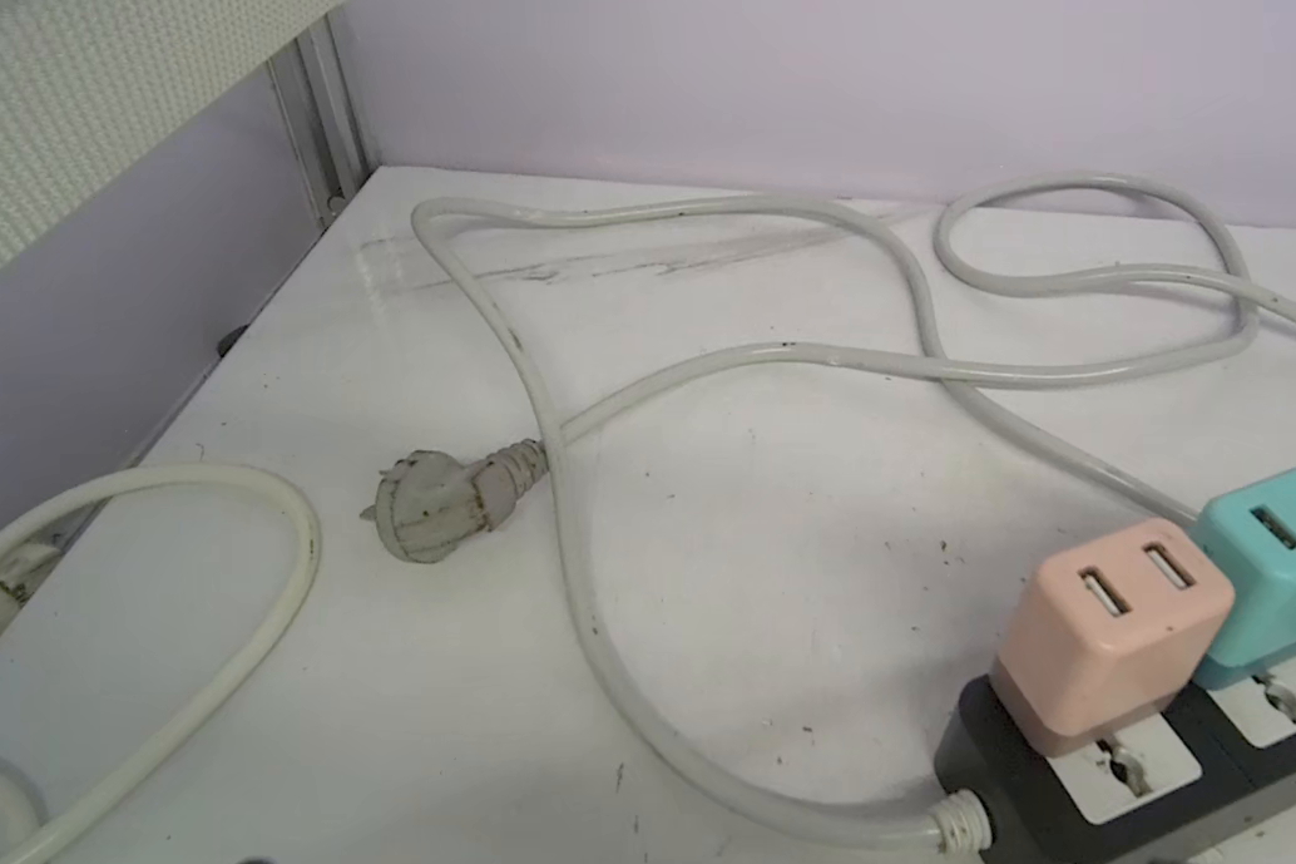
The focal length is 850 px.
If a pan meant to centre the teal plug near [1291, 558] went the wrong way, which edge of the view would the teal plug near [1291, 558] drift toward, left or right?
Right
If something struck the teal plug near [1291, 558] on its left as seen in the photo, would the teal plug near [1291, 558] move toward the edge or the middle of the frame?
The edge
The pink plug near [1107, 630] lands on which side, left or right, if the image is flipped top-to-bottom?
Right
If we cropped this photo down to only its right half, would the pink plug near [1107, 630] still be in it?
Yes
